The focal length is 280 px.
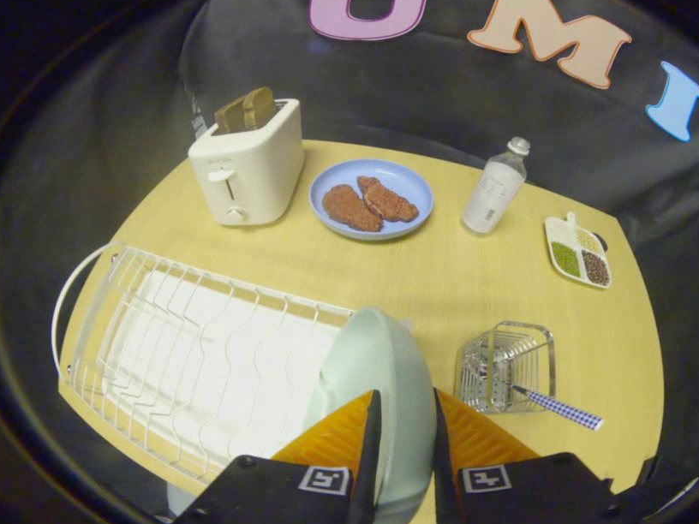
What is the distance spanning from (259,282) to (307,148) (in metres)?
0.401

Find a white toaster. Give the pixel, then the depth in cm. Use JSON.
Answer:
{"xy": [248, 169], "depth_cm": 35.5}

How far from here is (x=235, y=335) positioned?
1.076 ft

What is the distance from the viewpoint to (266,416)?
0.870 feet

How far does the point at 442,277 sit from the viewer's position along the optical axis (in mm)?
382

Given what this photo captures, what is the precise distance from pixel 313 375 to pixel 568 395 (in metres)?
0.350

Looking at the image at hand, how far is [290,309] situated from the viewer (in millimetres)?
351

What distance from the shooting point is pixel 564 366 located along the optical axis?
0.285 m

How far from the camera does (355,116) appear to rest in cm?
66.1

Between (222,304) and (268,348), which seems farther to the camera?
(222,304)

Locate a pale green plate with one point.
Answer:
(377,353)

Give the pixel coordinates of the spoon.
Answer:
(558, 409)

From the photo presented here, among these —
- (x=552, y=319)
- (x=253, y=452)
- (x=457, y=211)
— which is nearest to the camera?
(x=253, y=452)

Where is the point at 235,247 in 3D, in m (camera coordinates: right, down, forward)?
(-0.184, -0.029, 0.426)

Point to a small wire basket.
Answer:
(506, 366)

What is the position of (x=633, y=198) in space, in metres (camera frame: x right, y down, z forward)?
(0.747, -0.238, 0.446)

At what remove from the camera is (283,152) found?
41.4 centimetres

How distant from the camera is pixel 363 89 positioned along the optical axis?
575 millimetres

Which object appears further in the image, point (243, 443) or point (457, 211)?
point (457, 211)

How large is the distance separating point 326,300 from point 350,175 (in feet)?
0.953

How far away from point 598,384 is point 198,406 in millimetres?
571

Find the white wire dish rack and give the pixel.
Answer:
(110, 310)

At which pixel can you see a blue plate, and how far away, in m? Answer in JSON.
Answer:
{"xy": [371, 199], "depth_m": 0.460}
